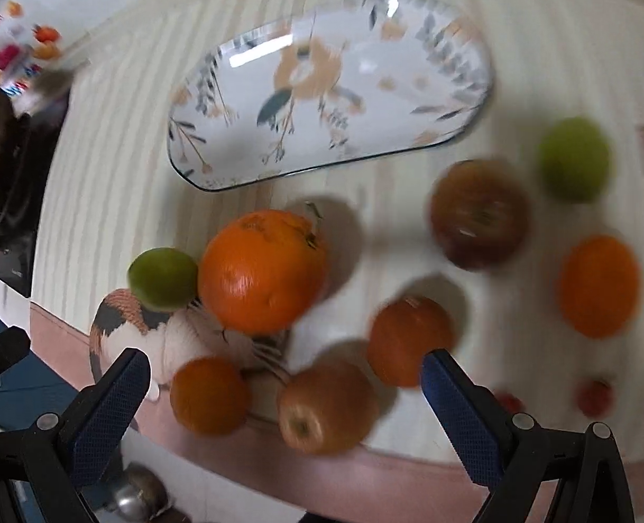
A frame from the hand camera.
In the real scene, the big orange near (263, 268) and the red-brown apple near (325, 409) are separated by 8.8 centimetres, point to point.
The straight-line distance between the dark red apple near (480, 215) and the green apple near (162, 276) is 22.6 centimetres.
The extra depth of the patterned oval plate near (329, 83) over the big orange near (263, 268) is 6.3 centimetres.
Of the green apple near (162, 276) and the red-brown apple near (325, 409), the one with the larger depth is the green apple.
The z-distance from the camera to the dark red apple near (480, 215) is 15.6 centimetres.
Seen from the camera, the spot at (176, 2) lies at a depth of 31.7 centimetres.
